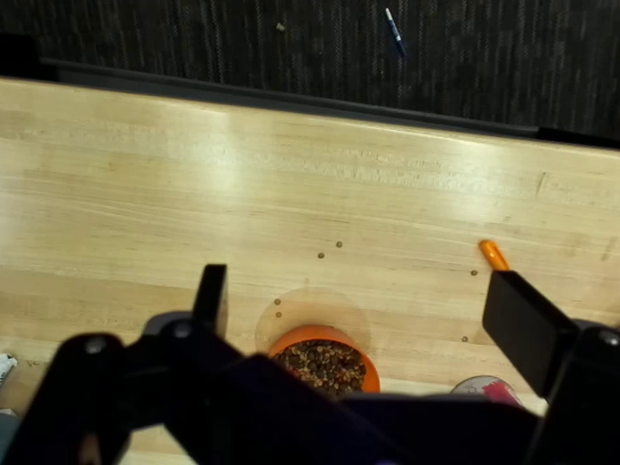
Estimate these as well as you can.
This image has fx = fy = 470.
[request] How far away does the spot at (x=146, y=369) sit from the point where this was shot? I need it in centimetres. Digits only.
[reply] 10.6
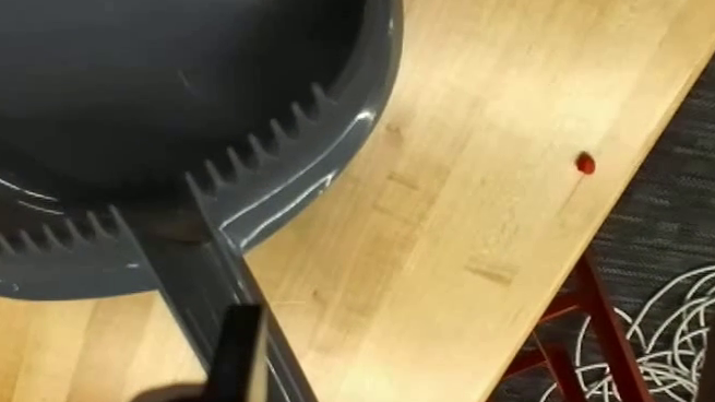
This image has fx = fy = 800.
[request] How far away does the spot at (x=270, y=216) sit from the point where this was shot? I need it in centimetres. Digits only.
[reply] 28.5
